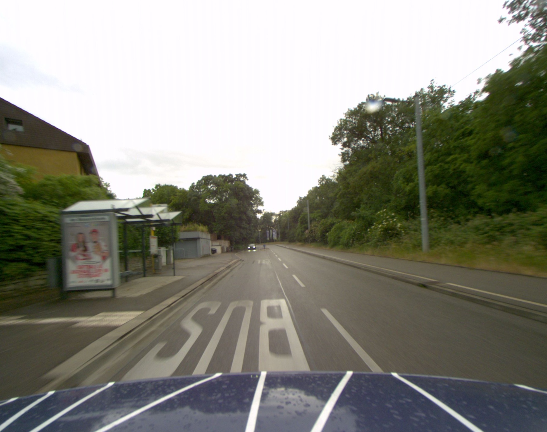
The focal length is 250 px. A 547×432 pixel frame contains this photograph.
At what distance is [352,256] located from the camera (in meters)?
19.0

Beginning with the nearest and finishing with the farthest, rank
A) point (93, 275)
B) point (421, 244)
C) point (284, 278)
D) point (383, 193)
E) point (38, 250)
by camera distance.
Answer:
point (93, 275) < point (38, 250) < point (284, 278) < point (421, 244) < point (383, 193)

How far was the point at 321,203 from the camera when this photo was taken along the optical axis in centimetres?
5343

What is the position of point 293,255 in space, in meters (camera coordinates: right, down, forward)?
(2.00, 4.22, 26.64)

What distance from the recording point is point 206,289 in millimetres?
8825

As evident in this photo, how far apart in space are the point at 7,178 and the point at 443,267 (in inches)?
620

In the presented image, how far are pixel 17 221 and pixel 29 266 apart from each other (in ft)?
4.75

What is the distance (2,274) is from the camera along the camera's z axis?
6.54 metres

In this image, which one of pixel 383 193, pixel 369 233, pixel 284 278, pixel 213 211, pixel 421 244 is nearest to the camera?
pixel 284 278

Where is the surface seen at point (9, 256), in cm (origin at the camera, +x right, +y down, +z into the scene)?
(-750, 113, 685)

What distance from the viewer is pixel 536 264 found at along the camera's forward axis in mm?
7828

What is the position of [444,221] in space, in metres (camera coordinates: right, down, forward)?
(10.94, 0.41, 16.77)

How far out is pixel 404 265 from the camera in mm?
12601

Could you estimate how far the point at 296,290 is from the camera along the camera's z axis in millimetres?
8465

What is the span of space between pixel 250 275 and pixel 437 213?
527 inches

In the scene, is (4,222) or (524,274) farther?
(524,274)

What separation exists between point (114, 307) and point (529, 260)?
1218cm

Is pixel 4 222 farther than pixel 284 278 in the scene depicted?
No

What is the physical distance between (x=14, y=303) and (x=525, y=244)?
17002 mm

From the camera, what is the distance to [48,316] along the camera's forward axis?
5.29m

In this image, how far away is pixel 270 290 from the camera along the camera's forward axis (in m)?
8.67

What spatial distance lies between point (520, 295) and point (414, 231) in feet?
37.6

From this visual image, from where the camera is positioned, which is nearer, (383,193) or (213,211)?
(383,193)
